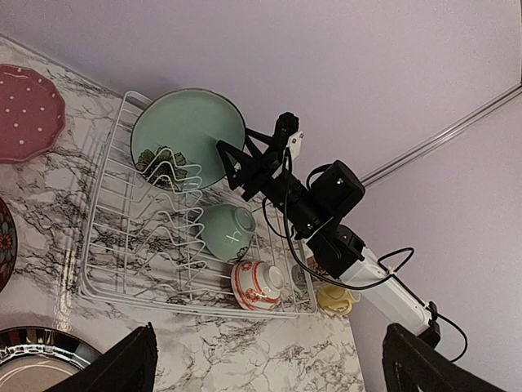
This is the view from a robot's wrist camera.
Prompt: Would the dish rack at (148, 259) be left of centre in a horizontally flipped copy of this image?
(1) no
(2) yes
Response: 1

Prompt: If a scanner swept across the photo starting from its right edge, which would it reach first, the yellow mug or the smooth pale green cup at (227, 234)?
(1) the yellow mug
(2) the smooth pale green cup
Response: 1

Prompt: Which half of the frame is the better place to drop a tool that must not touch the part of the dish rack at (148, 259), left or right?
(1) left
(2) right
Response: 2

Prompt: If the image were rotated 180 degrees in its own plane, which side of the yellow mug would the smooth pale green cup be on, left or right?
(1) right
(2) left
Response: 1

